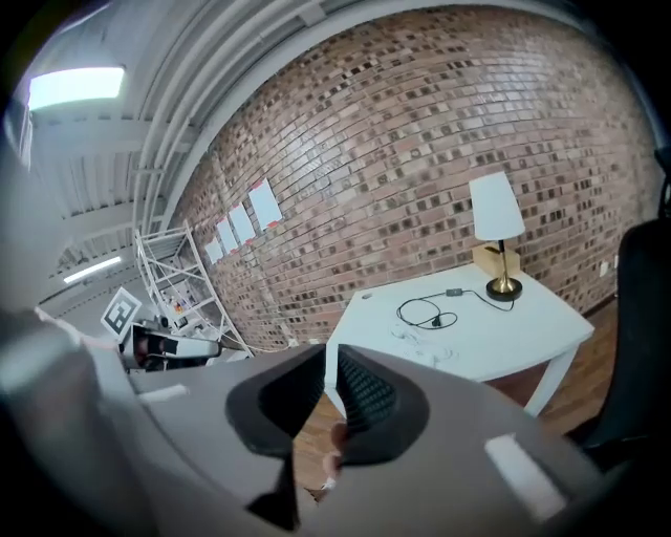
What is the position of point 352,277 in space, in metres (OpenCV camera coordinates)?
(0.111, 0.063, 0.928)

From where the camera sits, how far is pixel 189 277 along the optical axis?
1855 mm

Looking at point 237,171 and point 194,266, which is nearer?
point 237,171

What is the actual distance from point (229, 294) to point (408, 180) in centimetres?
189.3

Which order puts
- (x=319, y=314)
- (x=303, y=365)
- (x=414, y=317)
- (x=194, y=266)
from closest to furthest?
(x=303, y=365) → (x=414, y=317) → (x=319, y=314) → (x=194, y=266)

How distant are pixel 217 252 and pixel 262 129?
47.36 inches

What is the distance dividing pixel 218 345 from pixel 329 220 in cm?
79.1

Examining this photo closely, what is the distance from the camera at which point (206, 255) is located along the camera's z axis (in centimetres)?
152.0

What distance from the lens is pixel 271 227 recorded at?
103.5 centimetres

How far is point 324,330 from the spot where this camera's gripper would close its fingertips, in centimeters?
114.1

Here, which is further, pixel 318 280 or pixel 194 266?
pixel 194 266

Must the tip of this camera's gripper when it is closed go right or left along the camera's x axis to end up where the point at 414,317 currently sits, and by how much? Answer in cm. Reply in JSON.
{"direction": "right", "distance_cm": 29.2}

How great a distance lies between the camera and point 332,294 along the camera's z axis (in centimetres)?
102.1

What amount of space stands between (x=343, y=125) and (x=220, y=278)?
1779 millimetres

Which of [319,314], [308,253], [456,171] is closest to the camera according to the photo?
[456,171]

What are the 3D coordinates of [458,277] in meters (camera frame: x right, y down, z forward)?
(0.561, 0.048, 0.604)

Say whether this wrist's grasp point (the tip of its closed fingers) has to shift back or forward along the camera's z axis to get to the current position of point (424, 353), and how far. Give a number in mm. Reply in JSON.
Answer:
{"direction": "forward", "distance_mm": 216}

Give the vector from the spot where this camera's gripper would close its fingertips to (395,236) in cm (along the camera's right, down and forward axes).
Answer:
(32.0, -20.7, 65.8)

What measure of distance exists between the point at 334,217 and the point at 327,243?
15.9 cm

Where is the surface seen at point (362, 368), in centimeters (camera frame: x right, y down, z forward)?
(1.5, 5.6, 7.7)

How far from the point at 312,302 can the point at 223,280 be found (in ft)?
3.683

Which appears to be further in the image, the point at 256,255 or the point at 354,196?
the point at 256,255

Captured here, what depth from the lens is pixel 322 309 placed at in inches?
43.21

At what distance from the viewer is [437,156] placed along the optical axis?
1.857ft

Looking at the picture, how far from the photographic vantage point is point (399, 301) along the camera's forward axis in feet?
2.135

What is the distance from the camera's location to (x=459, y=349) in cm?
30.8

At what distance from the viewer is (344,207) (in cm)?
81.3
